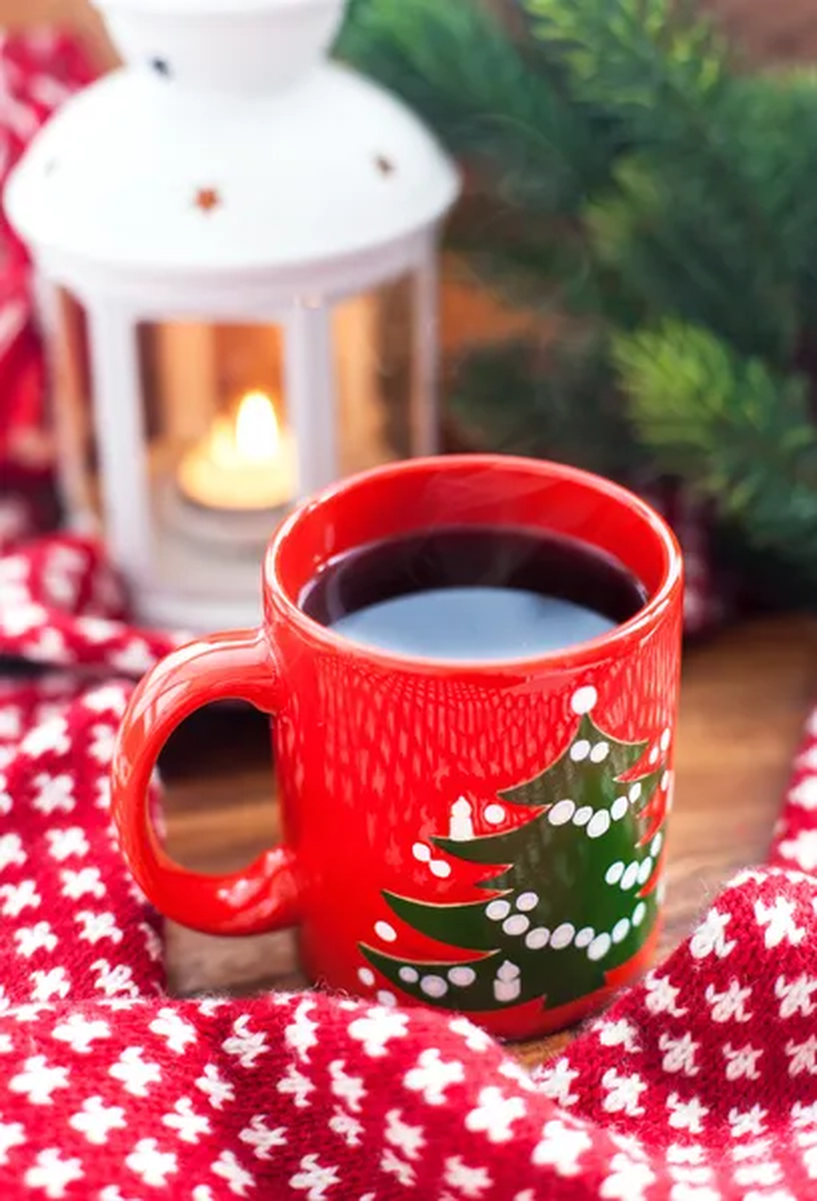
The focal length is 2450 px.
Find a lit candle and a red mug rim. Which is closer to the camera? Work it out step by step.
Lit candle: pixel (241, 461), depth ≈ 63.8 cm
Red mug rim: pixel (477, 663), depth ≈ 46.0 cm
Comparison: 46.0 < 63.8
Closer: red mug rim
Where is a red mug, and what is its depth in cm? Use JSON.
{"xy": [441, 767], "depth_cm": 46.8}
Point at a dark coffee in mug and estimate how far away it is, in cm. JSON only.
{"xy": [473, 595], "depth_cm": 52.9}
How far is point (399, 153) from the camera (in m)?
0.591
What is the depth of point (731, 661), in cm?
62.7
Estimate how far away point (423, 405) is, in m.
0.653
